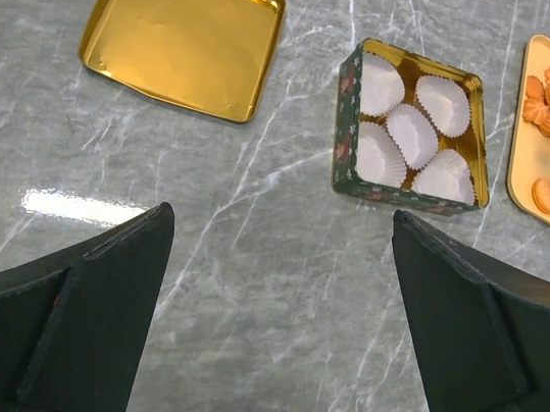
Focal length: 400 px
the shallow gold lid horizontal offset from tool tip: 11.8 cm to the left
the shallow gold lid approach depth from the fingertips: 30.0 cm
